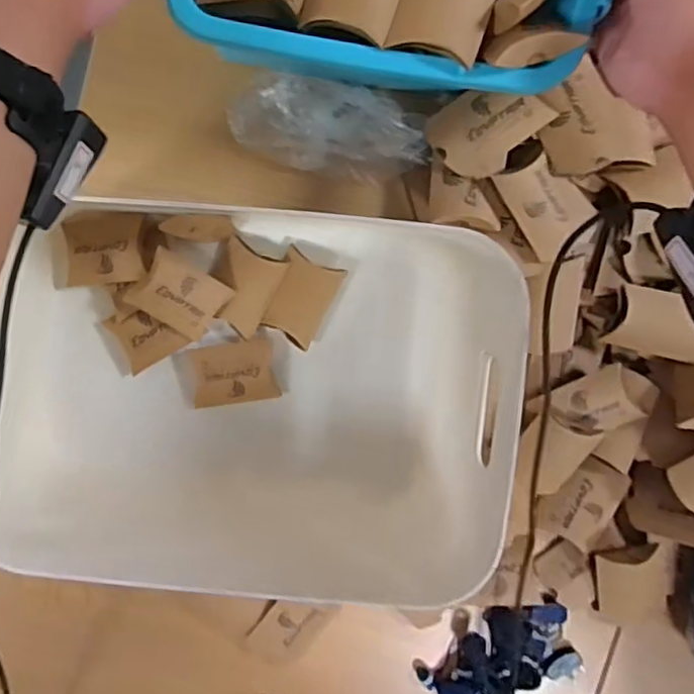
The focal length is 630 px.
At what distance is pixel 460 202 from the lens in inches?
21.14

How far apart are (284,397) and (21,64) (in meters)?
0.384

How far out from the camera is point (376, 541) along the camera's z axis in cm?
54.7

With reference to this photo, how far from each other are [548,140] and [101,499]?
46.4cm

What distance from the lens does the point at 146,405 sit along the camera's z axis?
55.5 centimetres

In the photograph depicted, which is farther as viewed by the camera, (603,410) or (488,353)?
(603,410)

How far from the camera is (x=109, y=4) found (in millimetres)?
328

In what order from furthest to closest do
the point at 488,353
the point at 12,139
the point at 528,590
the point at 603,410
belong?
the point at 528,590 > the point at 603,410 > the point at 488,353 > the point at 12,139

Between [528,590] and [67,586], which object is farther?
[528,590]

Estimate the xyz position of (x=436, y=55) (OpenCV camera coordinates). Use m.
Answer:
(0.054, -0.185, 0.399)

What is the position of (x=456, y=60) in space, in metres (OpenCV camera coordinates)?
(0.065, -0.179, 0.397)

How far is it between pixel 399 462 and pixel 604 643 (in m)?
0.293

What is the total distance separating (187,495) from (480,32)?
16.49 inches

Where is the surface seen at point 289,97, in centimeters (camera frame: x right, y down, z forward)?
(-4.9, -20.8, 50.8)

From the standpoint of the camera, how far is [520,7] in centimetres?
37.5

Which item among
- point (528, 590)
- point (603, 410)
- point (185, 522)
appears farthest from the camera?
point (528, 590)

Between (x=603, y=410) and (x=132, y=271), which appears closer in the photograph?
(x=132, y=271)

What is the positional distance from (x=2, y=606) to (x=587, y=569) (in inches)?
21.13

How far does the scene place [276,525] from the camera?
553mm

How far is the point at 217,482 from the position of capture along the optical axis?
0.561 metres

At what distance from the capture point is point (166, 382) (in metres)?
0.561

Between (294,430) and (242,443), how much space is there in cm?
4.8

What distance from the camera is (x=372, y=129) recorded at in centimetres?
52.0
